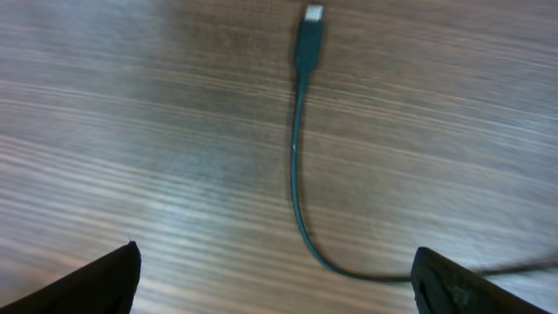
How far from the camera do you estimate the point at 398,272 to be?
0.600 ft

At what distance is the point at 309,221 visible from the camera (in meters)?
0.181

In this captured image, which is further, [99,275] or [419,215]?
[419,215]

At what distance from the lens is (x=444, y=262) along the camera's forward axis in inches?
3.11

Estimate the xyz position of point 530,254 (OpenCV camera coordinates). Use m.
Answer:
(0.150, 0.058, 0.165)

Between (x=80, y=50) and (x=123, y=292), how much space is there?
0.504ft

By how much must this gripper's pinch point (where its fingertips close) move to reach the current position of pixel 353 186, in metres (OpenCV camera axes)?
(0.046, -0.017, 0.075)

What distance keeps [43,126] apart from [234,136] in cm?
13.5

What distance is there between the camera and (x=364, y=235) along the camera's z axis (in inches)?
7.02

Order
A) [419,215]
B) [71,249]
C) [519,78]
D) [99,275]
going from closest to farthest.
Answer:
[99,275], [519,78], [419,215], [71,249]

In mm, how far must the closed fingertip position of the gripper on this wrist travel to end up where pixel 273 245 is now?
100

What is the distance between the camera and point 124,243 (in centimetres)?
21.1

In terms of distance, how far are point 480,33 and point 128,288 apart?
183 mm

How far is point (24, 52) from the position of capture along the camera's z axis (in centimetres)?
17.6

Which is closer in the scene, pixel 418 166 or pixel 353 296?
pixel 418 166

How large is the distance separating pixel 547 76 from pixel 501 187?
0.060 m

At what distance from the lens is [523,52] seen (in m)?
0.135

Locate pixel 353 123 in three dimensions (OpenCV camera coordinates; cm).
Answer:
(4.3, -1.8, 15.8)

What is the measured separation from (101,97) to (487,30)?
21.7 cm

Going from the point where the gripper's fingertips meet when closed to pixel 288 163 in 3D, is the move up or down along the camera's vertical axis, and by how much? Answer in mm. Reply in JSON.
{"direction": "up", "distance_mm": 31}

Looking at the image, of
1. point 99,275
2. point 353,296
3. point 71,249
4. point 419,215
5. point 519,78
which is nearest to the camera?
point 99,275

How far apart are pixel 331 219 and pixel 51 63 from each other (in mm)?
201

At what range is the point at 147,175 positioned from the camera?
19.0 cm

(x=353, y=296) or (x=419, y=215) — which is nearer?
(x=419, y=215)

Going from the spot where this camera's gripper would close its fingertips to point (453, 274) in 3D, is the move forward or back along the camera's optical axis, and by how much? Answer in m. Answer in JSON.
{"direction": "back", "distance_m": 0.021}

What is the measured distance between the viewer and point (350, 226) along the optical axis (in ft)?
0.584

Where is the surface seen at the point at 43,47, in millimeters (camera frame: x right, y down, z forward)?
(-144, -67, 173)
